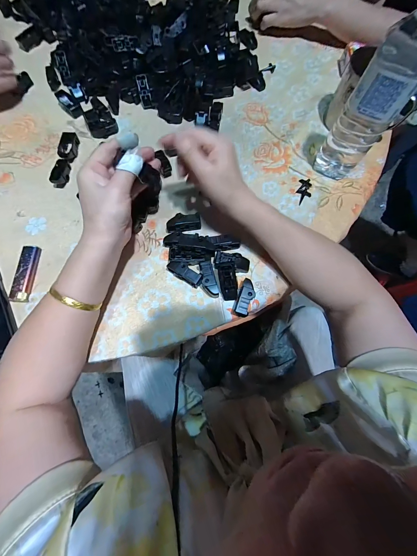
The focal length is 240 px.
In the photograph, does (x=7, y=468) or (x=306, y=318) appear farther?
(x=306, y=318)

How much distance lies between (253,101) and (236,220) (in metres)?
0.307

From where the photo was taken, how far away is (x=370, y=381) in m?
0.236

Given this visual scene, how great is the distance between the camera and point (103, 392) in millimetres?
1035

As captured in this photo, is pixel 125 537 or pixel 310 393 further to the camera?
pixel 310 393

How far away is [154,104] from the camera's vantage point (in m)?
0.425

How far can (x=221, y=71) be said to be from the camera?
1.440 ft

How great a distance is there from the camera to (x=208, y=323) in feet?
1.050

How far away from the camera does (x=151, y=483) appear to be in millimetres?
211

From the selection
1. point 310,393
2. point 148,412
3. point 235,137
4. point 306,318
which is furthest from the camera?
point 306,318

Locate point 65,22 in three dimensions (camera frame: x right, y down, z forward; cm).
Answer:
(-26.8, -47.8, 44.9)

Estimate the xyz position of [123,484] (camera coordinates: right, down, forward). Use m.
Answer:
(-0.070, 0.168, 0.195)

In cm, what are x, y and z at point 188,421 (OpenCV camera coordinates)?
(-3.3, 24.0, 40.1)

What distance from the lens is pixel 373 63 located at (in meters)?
0.265

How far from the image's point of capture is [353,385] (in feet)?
0.810

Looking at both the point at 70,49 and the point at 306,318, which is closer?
the point at 70,49

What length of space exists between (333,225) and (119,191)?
12.11 inches

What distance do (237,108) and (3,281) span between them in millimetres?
474

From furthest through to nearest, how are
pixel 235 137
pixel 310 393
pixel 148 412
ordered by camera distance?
pixel 148 412 → pixel 235 137 → pixel 310 393

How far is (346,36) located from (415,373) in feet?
2.347

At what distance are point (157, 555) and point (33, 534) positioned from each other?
8.7 centimetres

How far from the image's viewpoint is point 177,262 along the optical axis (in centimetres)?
32.4

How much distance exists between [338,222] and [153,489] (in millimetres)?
399
